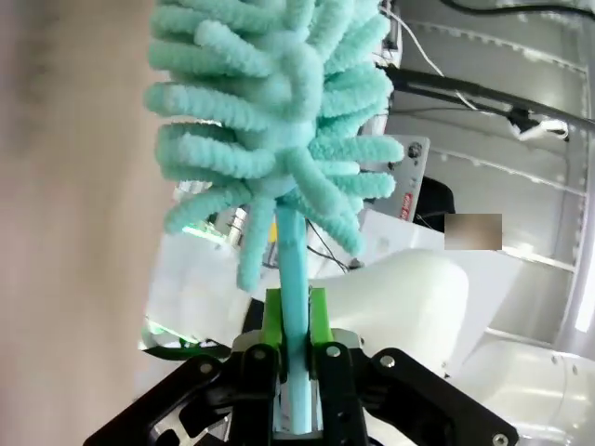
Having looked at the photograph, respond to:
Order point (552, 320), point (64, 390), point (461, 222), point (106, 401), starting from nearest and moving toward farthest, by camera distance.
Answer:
point (64, 390) → point (106, 401) → point (461, 222) → point (552, 320)

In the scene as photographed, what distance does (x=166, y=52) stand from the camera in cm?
8.4

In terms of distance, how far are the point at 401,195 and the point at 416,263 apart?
70.0 cm

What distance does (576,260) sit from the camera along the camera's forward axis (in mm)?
1996

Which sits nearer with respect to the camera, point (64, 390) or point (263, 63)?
point (263, 63)

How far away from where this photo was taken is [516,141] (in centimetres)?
226.1

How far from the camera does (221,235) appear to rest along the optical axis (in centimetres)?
44.5

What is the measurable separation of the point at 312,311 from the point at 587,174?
3074 millimetres

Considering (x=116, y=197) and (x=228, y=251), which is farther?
(x=228, y=251)

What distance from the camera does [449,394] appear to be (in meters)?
0.086

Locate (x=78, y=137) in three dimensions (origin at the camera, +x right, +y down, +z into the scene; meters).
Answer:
(-0.124, -0.051, 0.157)

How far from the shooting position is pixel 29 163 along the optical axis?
131 millimetres

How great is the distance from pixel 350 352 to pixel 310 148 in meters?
0.071

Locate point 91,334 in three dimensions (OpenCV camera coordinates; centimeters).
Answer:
(-14.6, 7.4, 19.7)

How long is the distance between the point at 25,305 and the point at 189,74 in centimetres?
16.1

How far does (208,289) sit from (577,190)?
2.922 metres

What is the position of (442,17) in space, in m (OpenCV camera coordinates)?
(1.331, -1.972, 2.519)

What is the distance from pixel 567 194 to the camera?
6.850 feet

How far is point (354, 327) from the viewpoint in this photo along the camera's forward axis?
319 mm

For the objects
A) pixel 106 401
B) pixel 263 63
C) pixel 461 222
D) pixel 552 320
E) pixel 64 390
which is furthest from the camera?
pixel 552 320

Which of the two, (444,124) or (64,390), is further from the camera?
(444,124)

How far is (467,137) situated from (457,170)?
0.292 meters

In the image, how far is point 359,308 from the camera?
1.066ft
